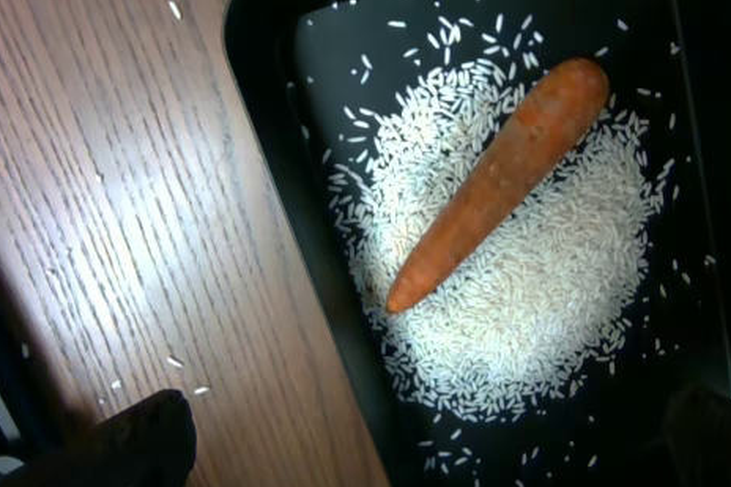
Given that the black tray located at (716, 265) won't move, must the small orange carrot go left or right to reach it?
Right.
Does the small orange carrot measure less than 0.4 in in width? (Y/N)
N.
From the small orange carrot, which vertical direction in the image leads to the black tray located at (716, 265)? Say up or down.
Down.
